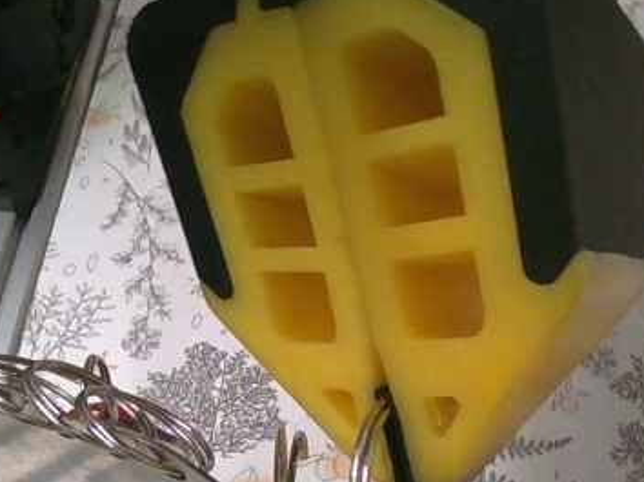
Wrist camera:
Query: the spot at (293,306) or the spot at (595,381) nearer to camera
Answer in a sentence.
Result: Comparing the spot at (293,306) with the spot at (595,381), the nearer to the camera is the spot at (293,306).
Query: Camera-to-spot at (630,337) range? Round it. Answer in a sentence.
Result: The range from the camera to the spot at (630,337) is 0.33 meters.
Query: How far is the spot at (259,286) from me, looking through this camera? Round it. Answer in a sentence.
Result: Judging by eye, the spot at (259,286) is 0.09 meters from the camera.
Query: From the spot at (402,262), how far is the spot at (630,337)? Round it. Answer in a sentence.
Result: The 3D distance between the spot at (402,262) and the spot at (630,337) comes to 0.28 meters.
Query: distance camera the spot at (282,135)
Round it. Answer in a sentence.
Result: The camera sees the spot at (282,135) at a depth of 0.10 meters.
